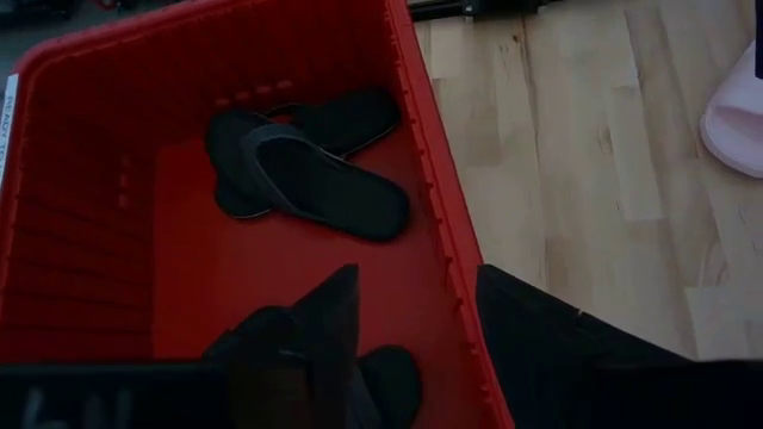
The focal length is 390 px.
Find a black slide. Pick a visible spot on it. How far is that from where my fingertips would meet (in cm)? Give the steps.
Where the fingertips would meet: at (420, 285), depth ≈ 11.0 cm
Black slide: at (316, 186), depth ≈ 49.1 cm
Forward = object depth − fingertip depth = 49.1 − 11.0 = 38.1 cm
Right of the fingertips ≈ -9.6 cm
Down from the fingertips ≈ -5.9 cm
Total distance = √(forward² + right² + down²) = √(38.1² + (-9.6)² + (-5.9)²) = 39.7 cm
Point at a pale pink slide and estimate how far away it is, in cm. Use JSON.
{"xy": [732, 119], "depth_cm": 44.7}
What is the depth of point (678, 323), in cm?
41.7
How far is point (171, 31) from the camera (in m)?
0.439
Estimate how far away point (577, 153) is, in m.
0.509
